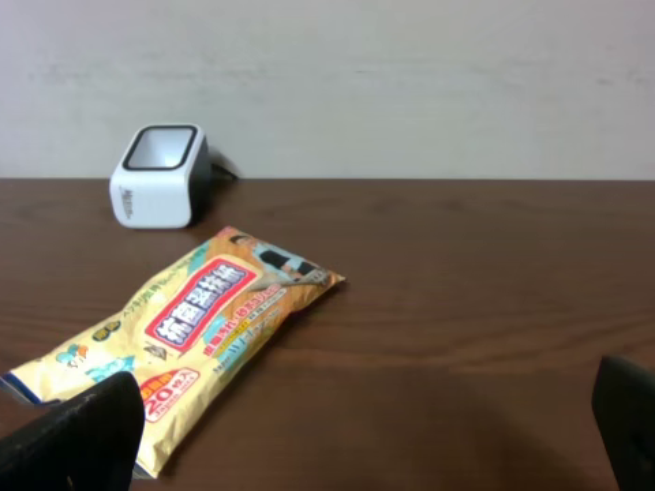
**How far away from the viewer does the surface at [0, 424] sit? I need it in m.**
0.298

**What's the camera's distance to the surface at [182, 117]? I need it in m.**
0.589

**Estimate the real-world distance between the surface at [389, 122] and the surface at [505, 183]. I need it in m.**
0.176

**Compare the depth of the surface at [389, 122] and the surface at [566, 439]. Which is farther?**
surface at [389, 122]

**So how far away from us is the surface at [438, 141] in this picture? I need it in m.**
0.566

**depth from camera for the surface at [71, 465]
I need it in m.**
0.074

